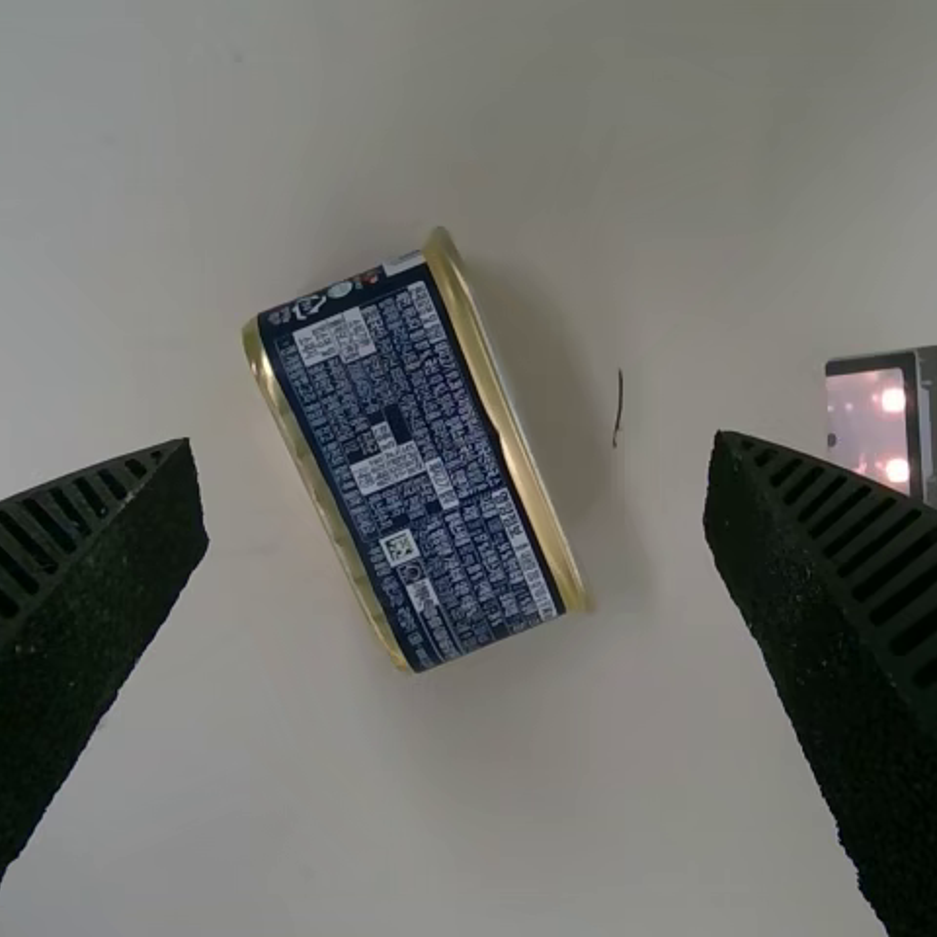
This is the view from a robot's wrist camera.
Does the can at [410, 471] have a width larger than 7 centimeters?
nope
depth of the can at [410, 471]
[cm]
approximately 16.9 centimeters
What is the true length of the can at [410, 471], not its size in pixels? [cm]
approximately 8.9 centimeters
